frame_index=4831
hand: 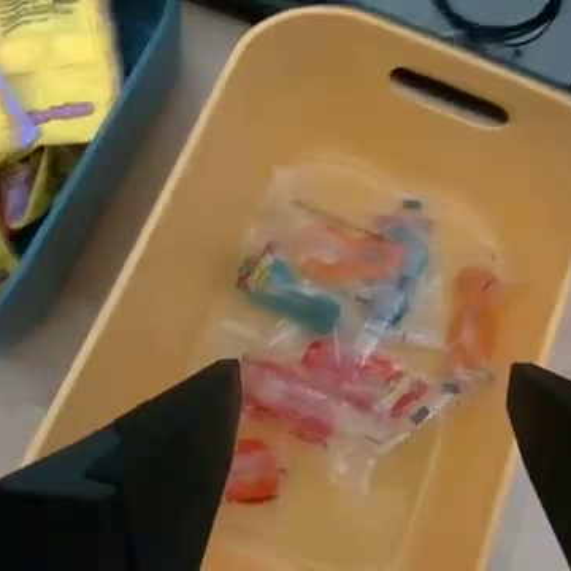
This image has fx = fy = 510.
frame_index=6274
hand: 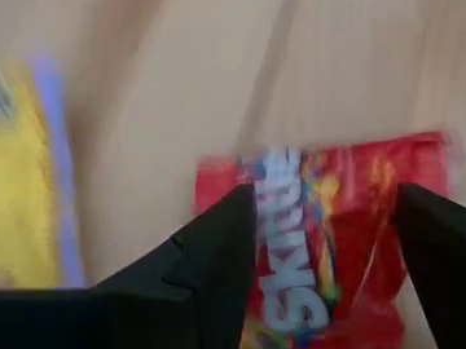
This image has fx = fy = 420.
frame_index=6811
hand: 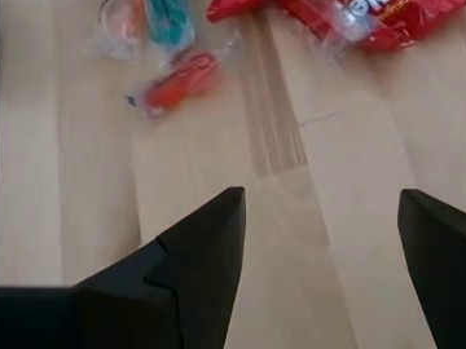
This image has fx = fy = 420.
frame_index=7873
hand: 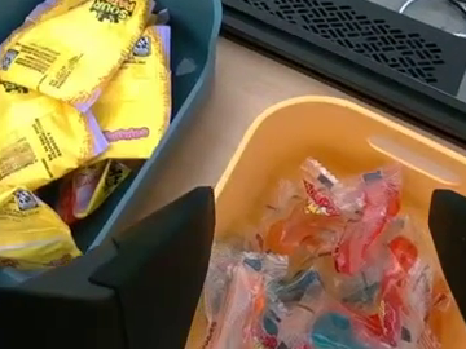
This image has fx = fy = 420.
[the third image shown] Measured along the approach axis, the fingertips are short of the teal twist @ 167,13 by 15.9 cm.
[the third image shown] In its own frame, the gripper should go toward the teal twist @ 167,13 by 8.1 cm to the left and 3.4 cm up.
